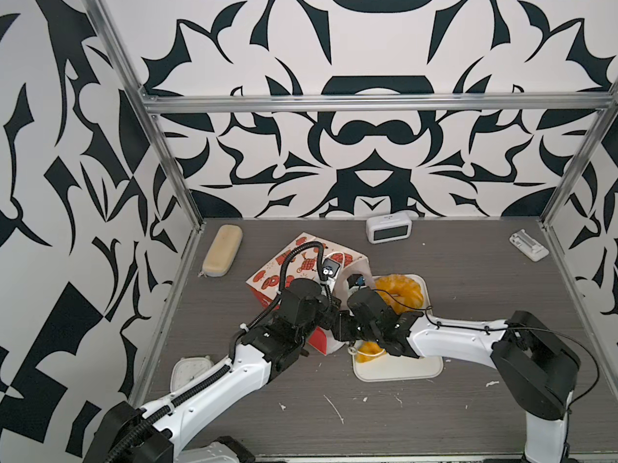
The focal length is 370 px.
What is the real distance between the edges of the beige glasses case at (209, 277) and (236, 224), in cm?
19.0
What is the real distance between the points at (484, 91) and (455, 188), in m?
0.31
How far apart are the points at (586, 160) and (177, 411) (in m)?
1.17
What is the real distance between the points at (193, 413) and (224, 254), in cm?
69.3
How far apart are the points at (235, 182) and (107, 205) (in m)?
0.39
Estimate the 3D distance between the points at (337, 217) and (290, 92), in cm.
44.4
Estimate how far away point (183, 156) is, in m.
1.09
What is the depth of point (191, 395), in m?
0.47
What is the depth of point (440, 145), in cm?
107.0
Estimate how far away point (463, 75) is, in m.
0.92
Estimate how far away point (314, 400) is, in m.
0.86
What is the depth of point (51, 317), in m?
0.68
